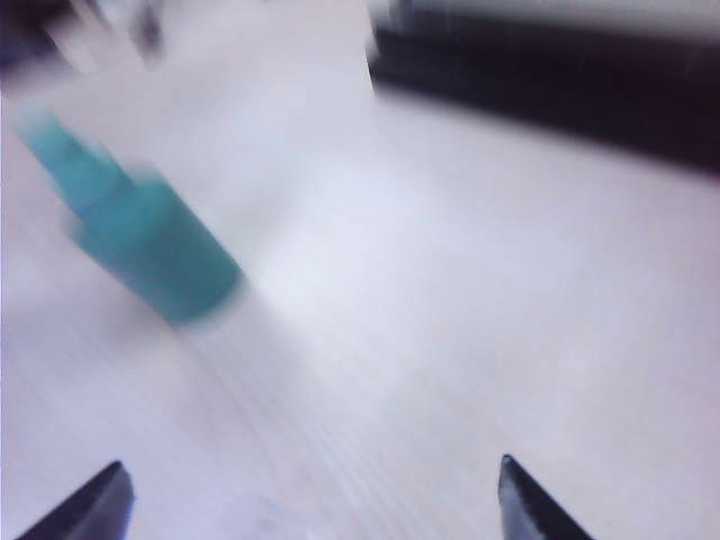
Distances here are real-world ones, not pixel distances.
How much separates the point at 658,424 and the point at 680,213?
9.6cm

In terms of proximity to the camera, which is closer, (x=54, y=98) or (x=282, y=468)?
(x=282, y=468)

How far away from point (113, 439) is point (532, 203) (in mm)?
222

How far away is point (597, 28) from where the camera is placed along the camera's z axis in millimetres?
234

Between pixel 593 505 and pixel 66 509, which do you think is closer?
pixel 66 509

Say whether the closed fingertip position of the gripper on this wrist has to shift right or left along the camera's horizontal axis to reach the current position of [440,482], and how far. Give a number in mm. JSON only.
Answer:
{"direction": "right", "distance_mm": 35}

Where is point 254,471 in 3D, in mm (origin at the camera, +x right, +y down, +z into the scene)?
(-44, 80, 203)

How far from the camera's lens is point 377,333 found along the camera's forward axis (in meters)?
0.23

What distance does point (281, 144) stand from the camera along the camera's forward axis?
13.17 inches

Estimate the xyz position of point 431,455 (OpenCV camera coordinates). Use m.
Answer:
(0.024, 0.068, 0.188)

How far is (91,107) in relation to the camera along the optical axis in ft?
1.48

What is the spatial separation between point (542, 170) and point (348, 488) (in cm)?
17.5

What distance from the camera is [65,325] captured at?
0.939 feet

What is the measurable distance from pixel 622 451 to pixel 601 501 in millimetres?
18

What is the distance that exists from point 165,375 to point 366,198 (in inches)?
5.34

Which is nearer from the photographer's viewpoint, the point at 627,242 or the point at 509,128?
the point at 627,242

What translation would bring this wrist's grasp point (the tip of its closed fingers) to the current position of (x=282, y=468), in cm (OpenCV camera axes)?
(-2.4, 4.1, 10.4)

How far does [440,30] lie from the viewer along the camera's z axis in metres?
0.28

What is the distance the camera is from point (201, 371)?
0.24 m

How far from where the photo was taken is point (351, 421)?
0.20 m

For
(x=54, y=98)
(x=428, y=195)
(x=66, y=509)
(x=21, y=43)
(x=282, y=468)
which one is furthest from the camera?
(x=21, y=43)

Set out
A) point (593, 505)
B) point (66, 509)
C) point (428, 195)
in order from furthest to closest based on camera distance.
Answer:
point (428, 195) → point (593, 505) → point (66, 509)

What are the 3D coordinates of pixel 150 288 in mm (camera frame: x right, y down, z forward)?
(-97, 9, 229)

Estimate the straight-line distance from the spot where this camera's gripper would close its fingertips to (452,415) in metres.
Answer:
0.11

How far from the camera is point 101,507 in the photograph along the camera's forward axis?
0.270ft

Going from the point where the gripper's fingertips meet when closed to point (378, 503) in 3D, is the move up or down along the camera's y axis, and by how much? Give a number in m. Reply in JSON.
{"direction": "down", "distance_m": 0.046}
